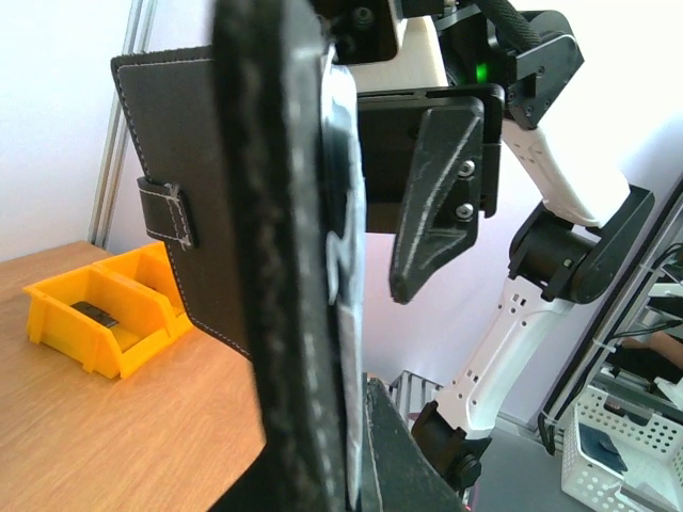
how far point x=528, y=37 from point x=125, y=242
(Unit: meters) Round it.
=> I get 0.90 meters.
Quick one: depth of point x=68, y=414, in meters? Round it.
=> Depth: 0.50 meters.
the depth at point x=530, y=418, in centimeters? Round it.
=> 83 centimeters or so.
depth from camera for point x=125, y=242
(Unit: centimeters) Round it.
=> Estimated at 92 centimeters.
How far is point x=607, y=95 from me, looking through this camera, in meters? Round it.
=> Around 0.66 meters.
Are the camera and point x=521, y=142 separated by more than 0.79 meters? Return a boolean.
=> false
